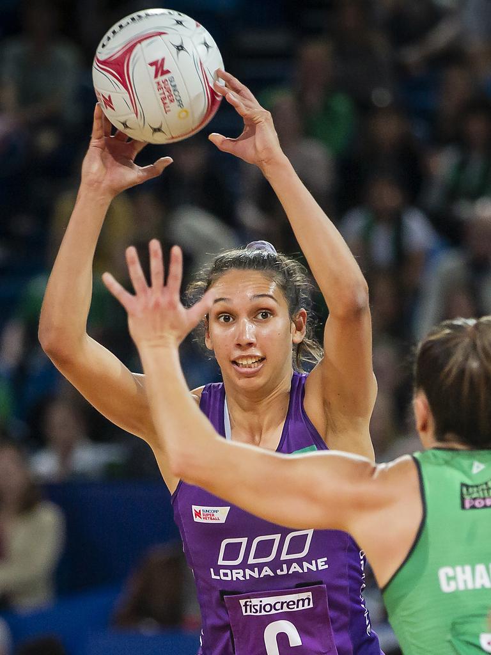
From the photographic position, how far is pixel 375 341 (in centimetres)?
1383

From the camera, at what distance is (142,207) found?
15805 mm

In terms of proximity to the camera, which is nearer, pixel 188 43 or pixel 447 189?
pixel 188 43

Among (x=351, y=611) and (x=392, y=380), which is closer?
(x=351, y=611)

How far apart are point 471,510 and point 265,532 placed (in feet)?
5.56

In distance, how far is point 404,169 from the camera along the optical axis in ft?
52.6

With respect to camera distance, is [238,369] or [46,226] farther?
[46,226]

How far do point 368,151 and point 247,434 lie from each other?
9.64 meters

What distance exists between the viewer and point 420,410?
15.7 ft

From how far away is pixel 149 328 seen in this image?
15.8ft

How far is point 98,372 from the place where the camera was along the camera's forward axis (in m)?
6.53

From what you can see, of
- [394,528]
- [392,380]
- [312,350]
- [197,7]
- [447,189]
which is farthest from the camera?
[197,7]

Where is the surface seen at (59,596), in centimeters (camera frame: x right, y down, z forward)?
(-118, 170, 1395)

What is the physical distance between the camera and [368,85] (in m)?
17.9

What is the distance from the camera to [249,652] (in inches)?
241

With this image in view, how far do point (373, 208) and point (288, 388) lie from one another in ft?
28.0

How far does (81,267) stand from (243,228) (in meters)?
10.0

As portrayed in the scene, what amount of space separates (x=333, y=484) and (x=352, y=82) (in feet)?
43.9

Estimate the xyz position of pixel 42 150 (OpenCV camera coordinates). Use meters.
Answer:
(-1.68, -1.46, 18.19)

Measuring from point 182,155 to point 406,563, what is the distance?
467 inches

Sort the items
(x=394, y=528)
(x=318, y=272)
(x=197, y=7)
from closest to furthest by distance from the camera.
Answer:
(x=394, y=528) < (x=318, y=272) < (x=197, y=7)

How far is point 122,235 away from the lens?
1631 cm

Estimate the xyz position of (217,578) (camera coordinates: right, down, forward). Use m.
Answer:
(-0.08, 0.71, 6.22)
